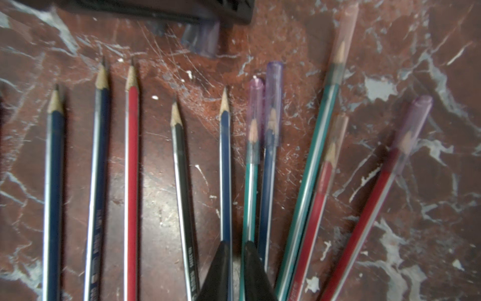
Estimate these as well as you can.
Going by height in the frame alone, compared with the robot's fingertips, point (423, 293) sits lower.
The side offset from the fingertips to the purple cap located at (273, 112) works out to 2 centimetres right.
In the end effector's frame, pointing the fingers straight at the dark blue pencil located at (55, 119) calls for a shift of 11 centimetres left and 6 centimetres up.
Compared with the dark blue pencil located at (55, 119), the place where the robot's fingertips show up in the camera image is lower.
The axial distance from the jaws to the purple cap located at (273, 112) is 4 centimetres.
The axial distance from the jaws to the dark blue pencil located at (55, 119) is 4 centimetres.
